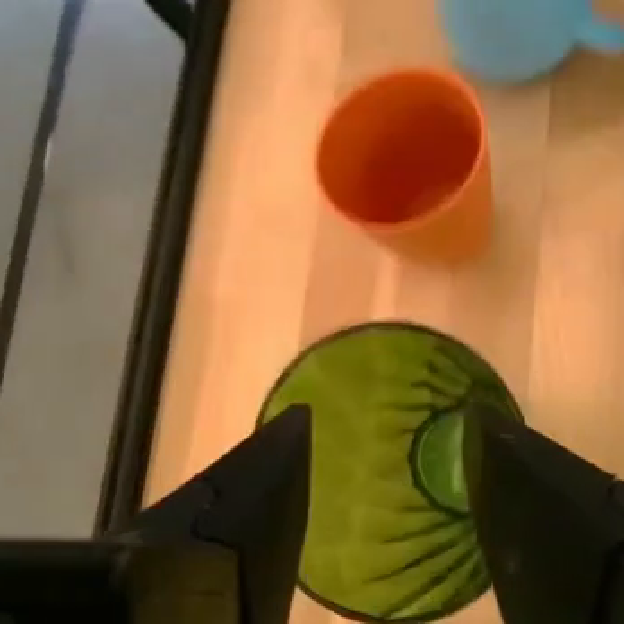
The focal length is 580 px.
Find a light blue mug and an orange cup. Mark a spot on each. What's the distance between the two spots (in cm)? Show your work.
Light blue mug: at (515, 36), depth ~ 31.4 cm
Orange cup: at (402, 149), depth ~ 29.9 cm
Gap across the image ~ 9.2 cm
Depth gap = 31.4 - 29.9 = 1.5 cm
Total distance = sqrt(gap across the image**2 + depth gap**2) = sqrt(9.2**2 + 1.5**2) = 9.3 cm
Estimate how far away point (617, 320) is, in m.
0.299
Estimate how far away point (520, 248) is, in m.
0.325
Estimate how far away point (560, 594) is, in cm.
6.9
